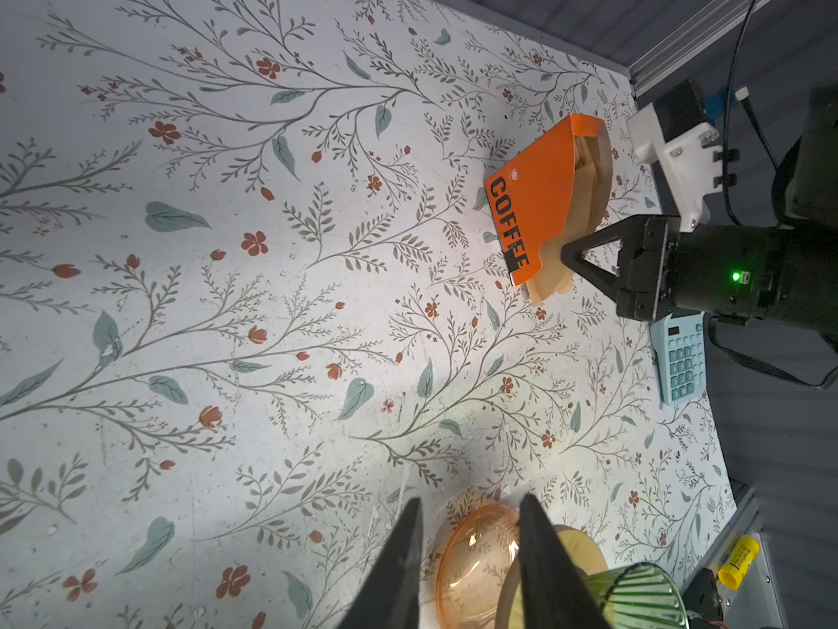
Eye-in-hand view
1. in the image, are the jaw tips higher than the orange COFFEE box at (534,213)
no
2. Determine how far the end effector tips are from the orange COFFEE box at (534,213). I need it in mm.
approx 285 millimetres
